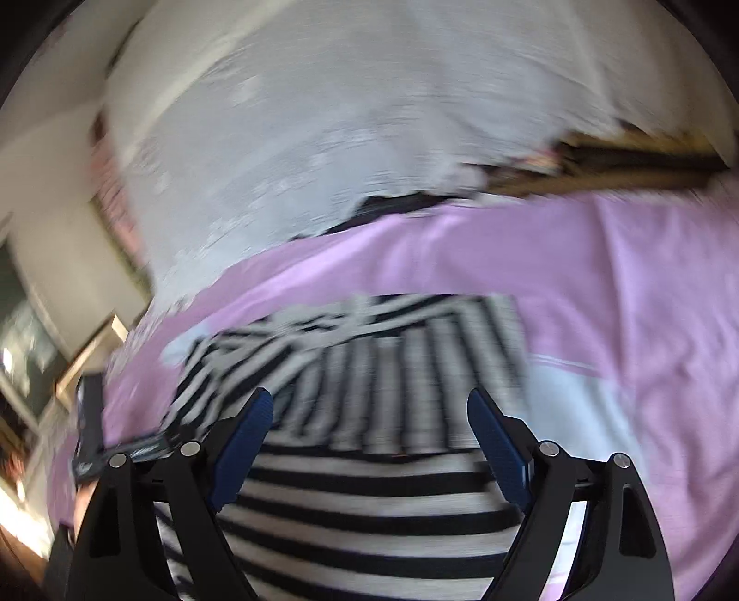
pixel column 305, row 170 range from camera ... 574 mm
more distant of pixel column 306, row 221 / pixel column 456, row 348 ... pixel column 306, row 221
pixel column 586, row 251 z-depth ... 240 mm
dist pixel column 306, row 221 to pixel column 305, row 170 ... 129 mm
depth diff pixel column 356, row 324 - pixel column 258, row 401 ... 231 mm
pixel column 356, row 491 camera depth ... 163 mm
